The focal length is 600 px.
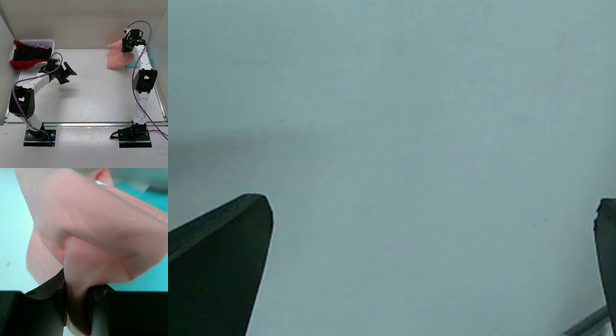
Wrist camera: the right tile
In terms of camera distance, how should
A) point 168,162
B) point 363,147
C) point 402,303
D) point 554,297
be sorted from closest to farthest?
1. point 168,162
2. point 363,147
3. point 402,303
4. point 554,297

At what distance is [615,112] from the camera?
0.465m

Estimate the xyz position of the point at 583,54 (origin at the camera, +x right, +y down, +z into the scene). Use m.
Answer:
(0.131, -0.077, 0.394)

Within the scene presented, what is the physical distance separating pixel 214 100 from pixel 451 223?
0.185 metres

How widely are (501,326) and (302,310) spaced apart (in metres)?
0.227

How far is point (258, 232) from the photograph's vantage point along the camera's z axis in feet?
0.491

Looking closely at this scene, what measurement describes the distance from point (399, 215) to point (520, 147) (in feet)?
0.349

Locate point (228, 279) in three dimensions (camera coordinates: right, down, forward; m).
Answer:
(-0.034, 0.023, 0.130)

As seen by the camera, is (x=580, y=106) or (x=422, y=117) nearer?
(x=422, y=117)

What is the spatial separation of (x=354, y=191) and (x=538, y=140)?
159mm

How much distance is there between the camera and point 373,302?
1.139ft

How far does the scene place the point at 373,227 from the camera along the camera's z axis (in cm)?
32.0

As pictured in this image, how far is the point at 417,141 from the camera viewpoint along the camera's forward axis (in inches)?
12.39

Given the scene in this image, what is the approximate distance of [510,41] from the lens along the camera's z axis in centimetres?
33.4

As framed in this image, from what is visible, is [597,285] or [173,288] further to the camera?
[597,285]

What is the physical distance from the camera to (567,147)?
43.5 cm

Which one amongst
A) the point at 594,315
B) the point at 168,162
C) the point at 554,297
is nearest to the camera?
the point at 168,162

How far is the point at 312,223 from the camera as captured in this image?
11.36 inches

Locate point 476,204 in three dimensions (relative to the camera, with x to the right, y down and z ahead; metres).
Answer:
(0.055, 0.024, 0.381)

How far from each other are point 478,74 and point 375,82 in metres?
0.075

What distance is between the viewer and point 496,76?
33.8 centimetres

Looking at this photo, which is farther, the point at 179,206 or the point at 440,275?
the point at 440,275
